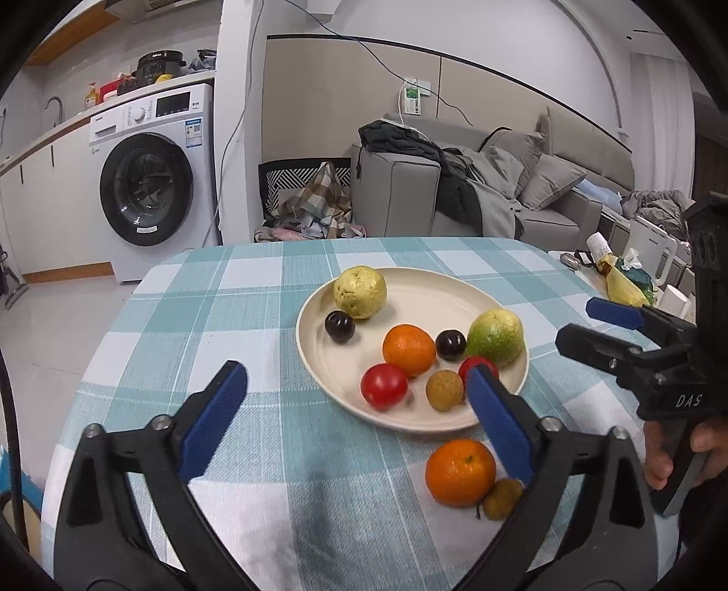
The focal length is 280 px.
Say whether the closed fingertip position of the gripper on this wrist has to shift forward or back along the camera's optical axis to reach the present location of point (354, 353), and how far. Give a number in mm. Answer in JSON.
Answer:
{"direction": "forward", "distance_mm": 102}

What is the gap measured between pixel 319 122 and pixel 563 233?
1.440m

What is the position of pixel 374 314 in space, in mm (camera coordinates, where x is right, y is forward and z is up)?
(18, 258, -27)

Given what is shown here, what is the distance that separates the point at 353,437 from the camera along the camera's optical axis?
167mm

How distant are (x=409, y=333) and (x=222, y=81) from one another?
1.053m

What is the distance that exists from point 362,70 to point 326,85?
8.72 inches

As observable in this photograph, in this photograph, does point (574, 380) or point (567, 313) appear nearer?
point (574, 380)

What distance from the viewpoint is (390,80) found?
1253 mm

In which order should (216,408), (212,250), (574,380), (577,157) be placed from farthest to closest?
(577,157) → (212,250) → (574,380) → (216,408)

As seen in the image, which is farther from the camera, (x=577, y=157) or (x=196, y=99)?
(x=577, y=157)

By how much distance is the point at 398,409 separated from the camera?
185 mm

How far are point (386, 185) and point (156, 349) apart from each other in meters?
0.883

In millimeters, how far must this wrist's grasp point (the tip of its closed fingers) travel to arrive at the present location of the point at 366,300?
115

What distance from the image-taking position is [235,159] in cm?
91.3

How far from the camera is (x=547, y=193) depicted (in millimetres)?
1187

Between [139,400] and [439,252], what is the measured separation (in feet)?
1.414

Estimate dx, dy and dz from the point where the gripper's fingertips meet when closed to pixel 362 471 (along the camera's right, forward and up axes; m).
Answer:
(0.005, 0.014, -0.080)

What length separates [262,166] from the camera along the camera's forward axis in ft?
4.261

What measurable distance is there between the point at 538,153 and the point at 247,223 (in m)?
1.477

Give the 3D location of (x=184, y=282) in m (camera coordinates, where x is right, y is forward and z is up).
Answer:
(-0.217, 0.307, 0.004)

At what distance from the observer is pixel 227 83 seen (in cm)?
72.6

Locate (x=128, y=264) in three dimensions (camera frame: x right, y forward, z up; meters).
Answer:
(-1.059, 0.987, 0.095)

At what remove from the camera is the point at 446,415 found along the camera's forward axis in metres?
0.179

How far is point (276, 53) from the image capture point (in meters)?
1.045

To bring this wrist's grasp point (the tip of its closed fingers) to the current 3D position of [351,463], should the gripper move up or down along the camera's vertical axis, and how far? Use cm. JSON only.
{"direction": "down", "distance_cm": 7.7}

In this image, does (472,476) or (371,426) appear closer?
(472,476)

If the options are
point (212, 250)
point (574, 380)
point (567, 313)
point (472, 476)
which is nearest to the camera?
point (472, 476)
